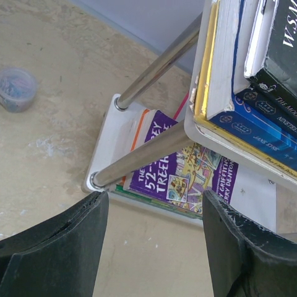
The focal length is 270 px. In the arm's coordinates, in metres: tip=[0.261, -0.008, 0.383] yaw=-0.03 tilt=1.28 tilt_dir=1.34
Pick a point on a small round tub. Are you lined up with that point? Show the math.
Small round tub: at (15, 88)
Where the gripper would land if lowered vertically: (37, 236)
Error right in the image ~ -0.084 m
Error up in the image ~ 0.226 m
Image right, in the arm's axes = (cos(yaw), sin(yaw)) = (cos(-0.03), sin(-0.03)) = (1.000, -0.030)
Image up, in the arm's axes = (-sin(yaw), cos(yaw)) = (0.030, 1.000)
Move = error right * image right + error up * image up = -0.084 * (1.000, -0.030) + 0.226 * (0.030, 1.000) = (-0.077, 0.229) m
Target = tip + move = (0.261, -0.008) + (-0.077, 0.229) = (0.184, 0.221) m
Length of the move = sqrt((-0.077)**2 + 0.229**2) = 0.242 m
Lined up (within 0.02 m)? 0.242 >= 0.02, so no
